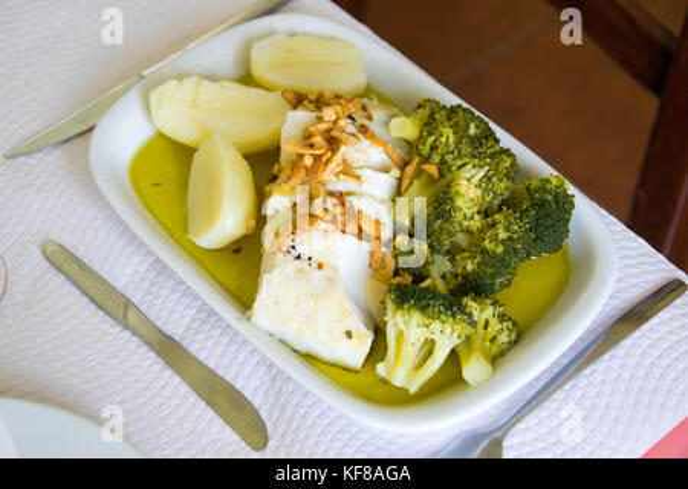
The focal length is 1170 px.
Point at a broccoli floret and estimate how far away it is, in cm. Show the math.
Pixel: (497, 239)
Opposite edges: (421, 280), (572, 197)
Span in the image = sqrt((572 - 421)^2 + (280 - 197)^2) = 172 px
True span: about 9.6 cm
Distance = focal length * true span / span in the image = 1170 * 9.6 / 172 = 65.3 cm
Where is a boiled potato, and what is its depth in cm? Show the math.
Pixel: (219, 113)
Opposite edges: (150, 104), (283, 121)
Span in the image = sqrt((283 - 150)^2 + (121 - 104)^2) = 134 px
True span: about 8.1 cm
Distance = focal length * true span / span in the image = 1170 * 8.1 / 134 = 70.7 cm
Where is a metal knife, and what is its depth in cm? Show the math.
Pixel: (164, 347)
Opposite edges: (45, 243), (266, 439)
Span in the image = sqrt((266 - 45)^2 + (439 - 243)^2) = 295 px
True span: about 16.3 cm
Distance = focal length * true span / span in the image = 1170 * 16.3 / 295 = 64.6 cm
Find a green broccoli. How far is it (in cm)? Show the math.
Pixel: (457, 171)
Opposite edges: (445, 106), (465, 246)
Span in the image = sqrt((465 - 445)^2 + (246 - 106)^2) = 141 px
True span: about 8.1 cm
Distance = focal length * true span / span in the image = 1170 * 8.1 / 141 = 67.2 cm
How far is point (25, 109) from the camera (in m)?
0.739
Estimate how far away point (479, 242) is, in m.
0.651
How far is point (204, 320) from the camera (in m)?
0.659
